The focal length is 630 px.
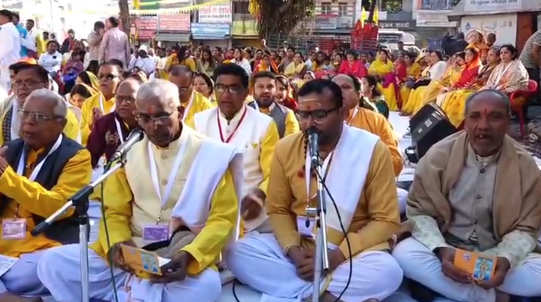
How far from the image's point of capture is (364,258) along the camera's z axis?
3.03 m

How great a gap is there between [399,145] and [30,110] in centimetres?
553

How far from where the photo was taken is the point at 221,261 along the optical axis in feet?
10.8

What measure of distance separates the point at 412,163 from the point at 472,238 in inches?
135

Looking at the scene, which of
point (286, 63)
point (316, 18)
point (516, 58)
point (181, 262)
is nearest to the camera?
point (181, 262)

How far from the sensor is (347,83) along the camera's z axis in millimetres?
4566

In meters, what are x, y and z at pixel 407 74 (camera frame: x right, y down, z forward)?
(3.40, -1.89, 15.69)

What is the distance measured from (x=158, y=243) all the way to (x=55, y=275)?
0.50 m

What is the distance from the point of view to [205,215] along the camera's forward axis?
3.13 meters

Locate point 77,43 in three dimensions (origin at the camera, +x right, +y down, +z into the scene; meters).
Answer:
(-4.75, -2.63, 15.53)

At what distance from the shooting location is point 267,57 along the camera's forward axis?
1730cm

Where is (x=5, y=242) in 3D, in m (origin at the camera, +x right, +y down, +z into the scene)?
(-1.33, 0.46, 3.19)

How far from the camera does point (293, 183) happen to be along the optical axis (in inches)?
128

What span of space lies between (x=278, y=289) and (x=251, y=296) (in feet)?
0.57

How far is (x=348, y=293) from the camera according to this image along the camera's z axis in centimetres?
299

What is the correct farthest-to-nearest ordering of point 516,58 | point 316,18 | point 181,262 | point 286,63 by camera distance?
1. point 316,18
2. point 286,63
3. point 516,58
4. point 181,262

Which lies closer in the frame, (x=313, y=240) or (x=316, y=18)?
(x=313, y=240)

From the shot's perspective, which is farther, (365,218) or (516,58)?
(516,58)

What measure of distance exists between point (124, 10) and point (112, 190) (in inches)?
592

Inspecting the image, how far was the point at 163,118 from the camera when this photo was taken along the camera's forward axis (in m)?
3.00

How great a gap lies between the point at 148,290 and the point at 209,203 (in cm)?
50

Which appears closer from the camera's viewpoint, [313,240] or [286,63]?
[313,240]

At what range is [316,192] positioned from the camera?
301 cm
